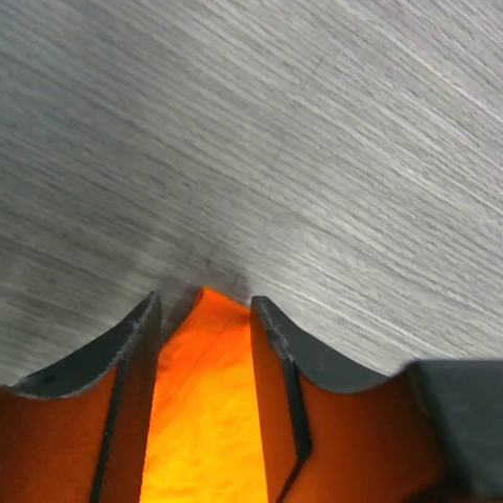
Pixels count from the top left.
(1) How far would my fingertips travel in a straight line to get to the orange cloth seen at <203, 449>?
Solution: Around 2.7 inches to the orange cloth seen at <203, 449>.
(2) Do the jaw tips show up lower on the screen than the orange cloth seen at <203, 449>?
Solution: No.
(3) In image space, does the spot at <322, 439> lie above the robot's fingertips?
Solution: No.
